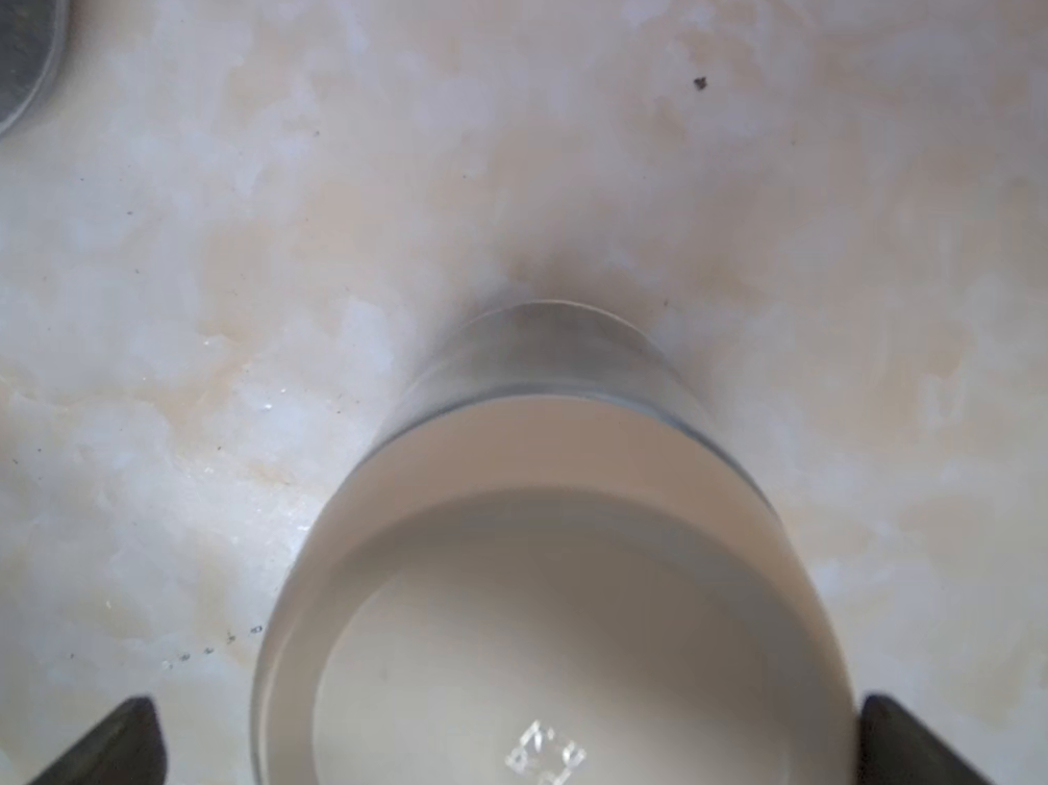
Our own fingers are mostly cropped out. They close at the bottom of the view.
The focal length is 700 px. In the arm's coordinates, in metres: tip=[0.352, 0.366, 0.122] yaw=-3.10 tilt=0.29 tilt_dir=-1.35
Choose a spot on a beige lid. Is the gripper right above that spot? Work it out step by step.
Beige lid: pixel (559, 709)
Where the gripper would land: (510, 751)
Offset right in the image ≈ 0.006 m
Offset up in the image ≈ 0.011 m
Image right, in the arm's axes = (cos(yaw), sin(yaw)) = (cos(-3.10), sin(-3.10)) = (-0.999, -0.042)
Image up, in the arm's axes = (-sin(yaw), cos(yaw)) = (0.042, -0.999)
Move = offset right · image right + offset up · image up = 0.006 · (-0.999, -0.042) + 0.011 · (0.042, -0.999) = (-0.006, -0.011) m
New position = tip + move = (0.352, 0.366) + (-0.006, -0.011) = (0.346, 0.355) m
Length of the move = √((-0.006)² + (-0.011)²) = 0.013 m
Lined up (within 0.02 m)? 0.013 < 0.02, so yes
